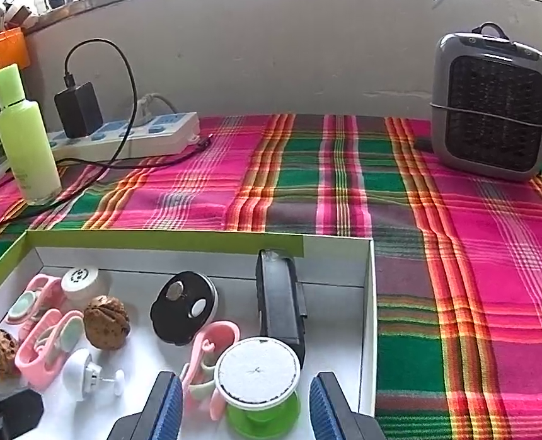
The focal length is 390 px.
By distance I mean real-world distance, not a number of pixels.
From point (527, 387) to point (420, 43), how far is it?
18.87 inches

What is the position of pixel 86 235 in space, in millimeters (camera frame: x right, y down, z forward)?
(-123, 7, 239)

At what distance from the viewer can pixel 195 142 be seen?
442 millimetres

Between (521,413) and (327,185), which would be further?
(327,185)

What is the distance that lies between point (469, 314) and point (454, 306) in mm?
10

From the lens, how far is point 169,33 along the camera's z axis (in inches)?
21.20

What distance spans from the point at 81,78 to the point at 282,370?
631 millimetres

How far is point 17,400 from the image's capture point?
0.358ft

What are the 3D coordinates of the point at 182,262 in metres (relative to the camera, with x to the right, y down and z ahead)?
(-0.055, 0.026, 0.235)

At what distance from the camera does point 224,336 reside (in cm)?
18.0

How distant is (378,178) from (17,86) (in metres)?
0.36

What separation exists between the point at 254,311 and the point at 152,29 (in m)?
0.51

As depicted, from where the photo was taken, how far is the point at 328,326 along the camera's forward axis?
198mm

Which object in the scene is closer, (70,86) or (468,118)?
(468,118)

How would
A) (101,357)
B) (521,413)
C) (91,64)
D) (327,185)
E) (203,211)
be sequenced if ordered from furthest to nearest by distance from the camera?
(91,64) > (327,185) > (203,211) > (101,357) > (521,413)

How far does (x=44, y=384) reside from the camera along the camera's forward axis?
0.17 m

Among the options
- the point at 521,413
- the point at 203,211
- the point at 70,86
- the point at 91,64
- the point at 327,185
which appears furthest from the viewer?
the point at 91,64

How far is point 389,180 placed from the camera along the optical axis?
1.099 feet

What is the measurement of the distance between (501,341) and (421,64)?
44.4 centimetres

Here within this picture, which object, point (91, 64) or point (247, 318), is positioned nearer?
point (247, 318)

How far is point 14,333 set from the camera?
209 mm

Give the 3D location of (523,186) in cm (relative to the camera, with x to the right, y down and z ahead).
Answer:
(24.5, -4.3, 32.1)

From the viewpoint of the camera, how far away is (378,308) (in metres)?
0.21
